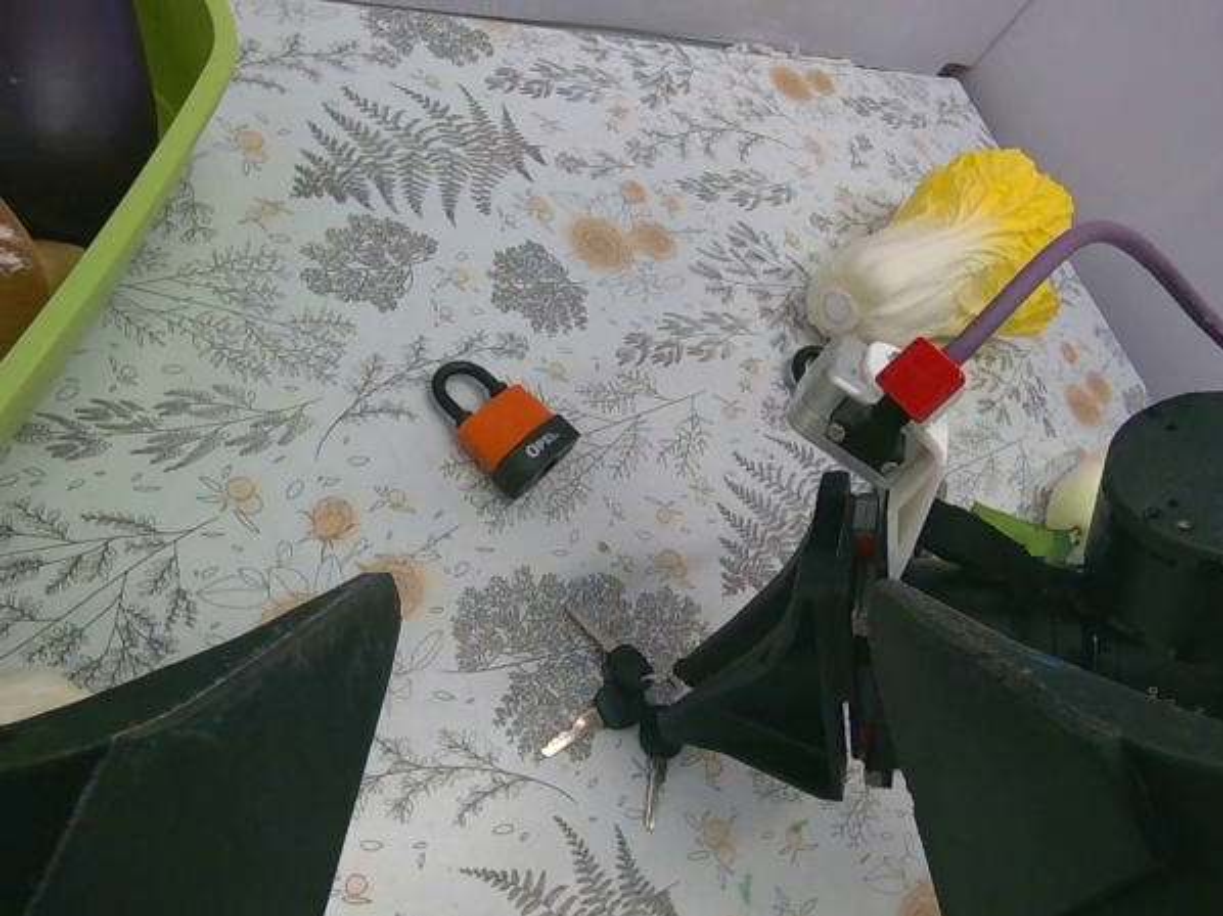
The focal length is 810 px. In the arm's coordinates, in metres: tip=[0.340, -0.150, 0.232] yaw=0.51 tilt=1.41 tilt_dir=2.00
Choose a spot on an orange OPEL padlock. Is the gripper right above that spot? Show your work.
Orange OPEL padlock: at (516, 438)
Spot straight below the gripper: (397, 779)
Error right in the picture ≈ 0.027 m
Error up in the picture ≈ 0.150 m
Picture right, in the arm's axes = (cos(yaw), sin(yaw)) = (cos(0.51), sin(0.51)) = (0.873, 0.488)
Picture up, in the arm's axes = (-sin(yaw), cos(yaw)) = (-0.488, 0.873)
Move = error right × picture right + error up × picture up = 0.027 × (0.873, 0.488) + 0.150 × (-0.488, 0.873) = (-0.050, 0.144) m
Target = tip + move = (0.340, -0.150) + (-0.050, 0.144) = (0.290, -0.006) m
Length of the move = √((-0.050)² + 0.144²) = 0.152 m
Lined up (within 0.02 m)? 0.152 ≥ 0.02, so no
